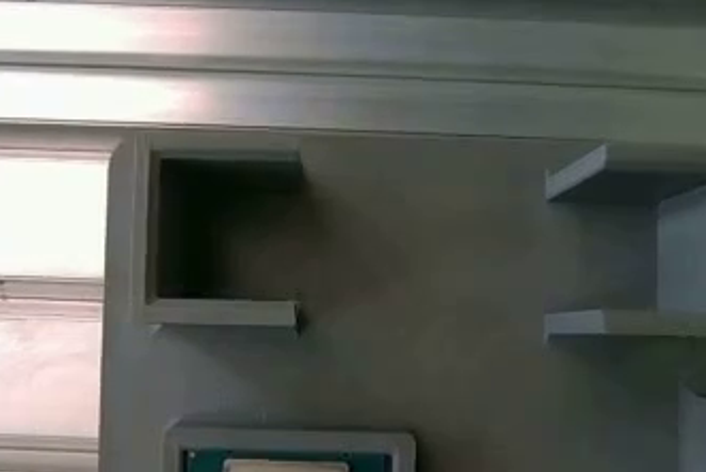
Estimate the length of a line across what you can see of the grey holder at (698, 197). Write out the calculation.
Physical size: about 3.8 cm
Edge pixels: (654, 148), (654, 334)
Size in the image = 334 - 148 = 186 px
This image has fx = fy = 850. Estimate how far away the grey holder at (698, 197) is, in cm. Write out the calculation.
Distance from the camera = focal length * physical size / size in the image = 850 * 3.8 / 186 = 17.4 cm
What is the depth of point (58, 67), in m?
0.217
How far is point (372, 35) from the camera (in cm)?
21.7
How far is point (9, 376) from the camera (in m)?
0.215
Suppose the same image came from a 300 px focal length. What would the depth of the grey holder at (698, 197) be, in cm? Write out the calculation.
Distance from the camera = focal length * physical size / size in the image = 300 * 3.8 / 186 = 6.1 cm
